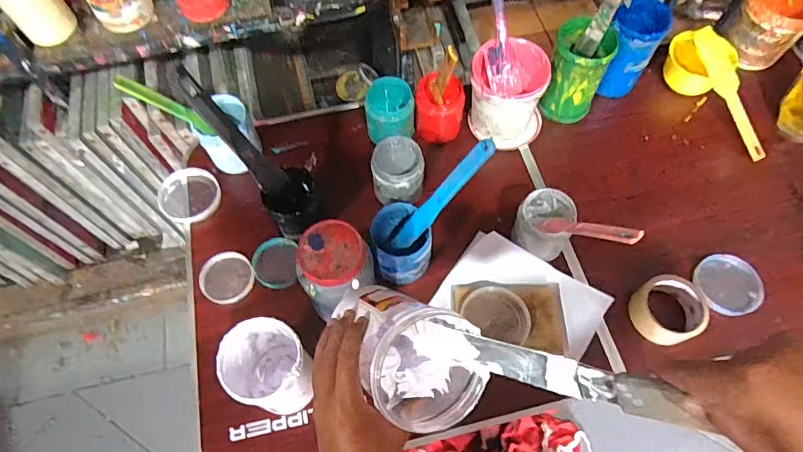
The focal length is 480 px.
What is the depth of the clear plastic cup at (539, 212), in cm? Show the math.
Opposite edges: (560, 190), (528, 252)
Actual size ≈ 10.6 cm
Size in pixels = √((560 − 528)² + (252 − 190)²) = 70 px
Depth = focal length × actual size / size in pixels = 480 × 10.6 / 70 = 72.7 cm
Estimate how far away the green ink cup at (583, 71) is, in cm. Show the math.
Opposite edges: (591, 16), (565, 124)
Actual size ≈ 19.3 cm
Size in pixels = √((591 − 565)² + (124 − 16)²) = 111 px
Depth = focal length × actual size / size in pixels = 480 × 19.3 / 111 = 83.5 cm
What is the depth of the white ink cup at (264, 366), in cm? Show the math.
Opposite edges: (270, 317), (270, 413)
Actual size ≈ 12.5 cm
Size in pixels = 413 − 317 = 96 px
Depth = focal length × actual size / size in pixels = 480 × 12.5 / 96 = 62.5 cm
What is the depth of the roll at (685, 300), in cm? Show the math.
Opposite edges: (628, 310), (710, 310)
Actual size ≈ 11.9 cm
Size in pixels = 710 − 628 = 82 px
Depth = focal length × actual size / size in pixels = 480 × 11.9 / 82 = 69.7 cm
